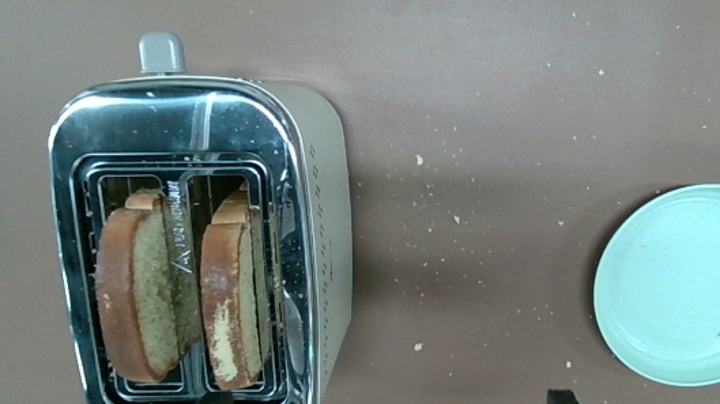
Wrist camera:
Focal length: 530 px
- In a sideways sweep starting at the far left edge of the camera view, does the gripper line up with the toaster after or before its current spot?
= before
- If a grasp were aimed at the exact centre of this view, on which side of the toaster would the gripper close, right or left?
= right
